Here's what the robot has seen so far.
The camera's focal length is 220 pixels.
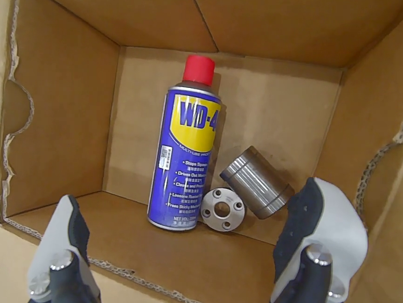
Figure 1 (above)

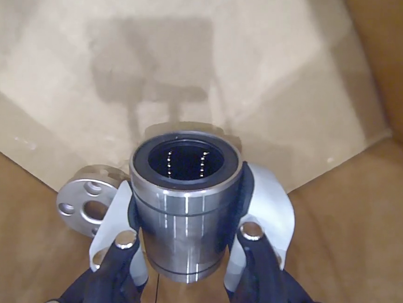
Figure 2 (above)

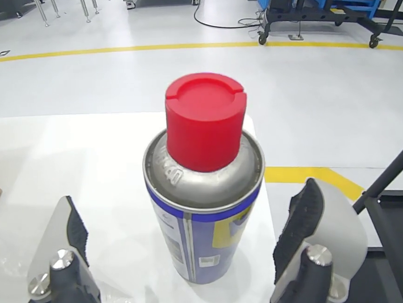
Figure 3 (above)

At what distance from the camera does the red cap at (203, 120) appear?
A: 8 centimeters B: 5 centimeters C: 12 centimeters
A
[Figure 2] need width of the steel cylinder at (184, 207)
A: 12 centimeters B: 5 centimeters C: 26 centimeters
B
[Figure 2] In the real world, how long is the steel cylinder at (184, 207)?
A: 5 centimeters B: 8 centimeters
B
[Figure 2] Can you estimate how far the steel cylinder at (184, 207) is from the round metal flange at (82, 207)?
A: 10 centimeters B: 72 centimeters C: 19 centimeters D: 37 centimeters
A
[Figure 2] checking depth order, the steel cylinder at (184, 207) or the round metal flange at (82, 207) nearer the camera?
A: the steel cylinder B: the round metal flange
A
